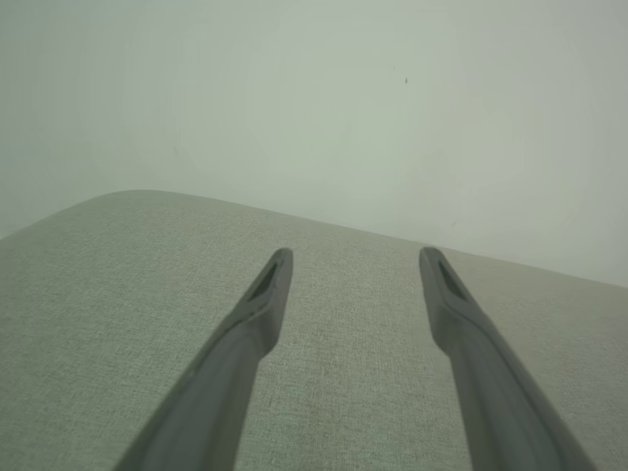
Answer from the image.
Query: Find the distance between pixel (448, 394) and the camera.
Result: About 235 millimetres.
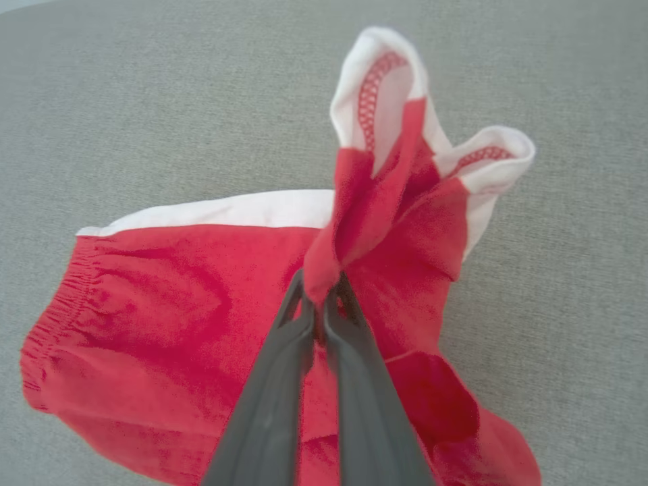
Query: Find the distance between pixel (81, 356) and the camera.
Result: About 154 millimetres.
